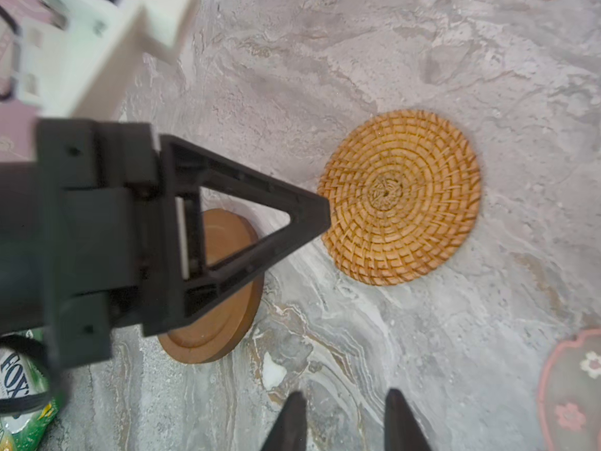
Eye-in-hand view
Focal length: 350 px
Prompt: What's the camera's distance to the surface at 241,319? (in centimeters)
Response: 24.9 centimeters

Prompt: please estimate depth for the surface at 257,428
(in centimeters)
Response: 23.2 centimeters

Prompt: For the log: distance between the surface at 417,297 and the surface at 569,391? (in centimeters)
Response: 7.7 centimeters

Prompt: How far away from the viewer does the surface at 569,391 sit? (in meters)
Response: 0.141 meters

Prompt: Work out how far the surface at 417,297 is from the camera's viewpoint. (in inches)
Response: 7.5 inches

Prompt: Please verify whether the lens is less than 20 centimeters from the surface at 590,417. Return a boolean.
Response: true

